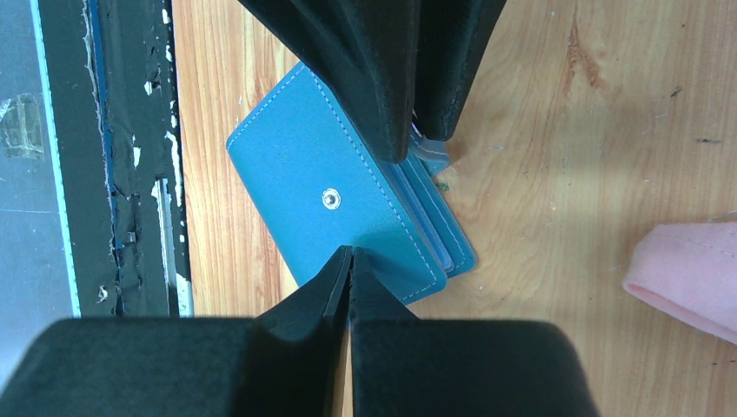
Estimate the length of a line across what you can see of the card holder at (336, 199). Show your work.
Actual size ~ 10.2 cm
Edge pixels: (280, 82), (405, 302)
Apparent size = sqrt((405 - 280)**2 + (302 - 82)**2) = 253 px
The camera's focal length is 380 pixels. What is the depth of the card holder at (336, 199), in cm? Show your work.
Distance from the camera = focal length * actual size / apparent size = 380 * 10.2 / 253 = 15.3 cm
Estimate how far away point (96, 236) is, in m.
0.262
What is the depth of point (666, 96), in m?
0.122
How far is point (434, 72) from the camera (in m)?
0.098
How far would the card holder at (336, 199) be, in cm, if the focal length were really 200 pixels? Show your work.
Distance from the camera = focal length * actual size / apparent size = 200 * 10.2 / 253 = 8.1 cm
